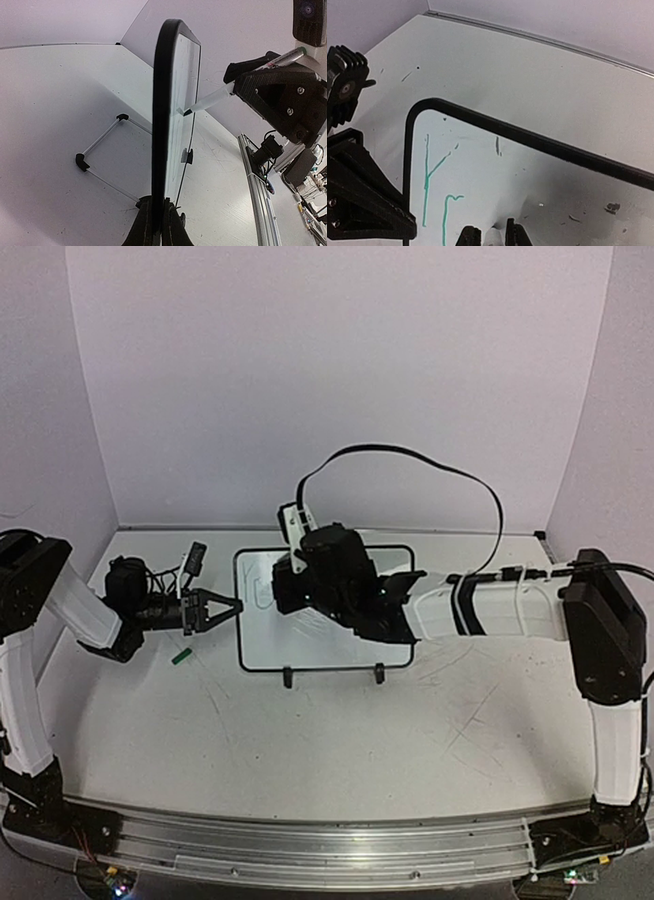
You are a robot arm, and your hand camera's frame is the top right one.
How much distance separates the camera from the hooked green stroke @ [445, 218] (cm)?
roughly 15.7 cm
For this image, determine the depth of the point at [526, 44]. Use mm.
roughly 493 mm
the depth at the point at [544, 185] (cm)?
roughly 12.1 cm
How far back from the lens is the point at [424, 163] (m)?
roughly 0.153 m
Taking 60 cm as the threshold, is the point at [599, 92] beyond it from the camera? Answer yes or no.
no
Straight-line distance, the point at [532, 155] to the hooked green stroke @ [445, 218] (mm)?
roughly 73 mm
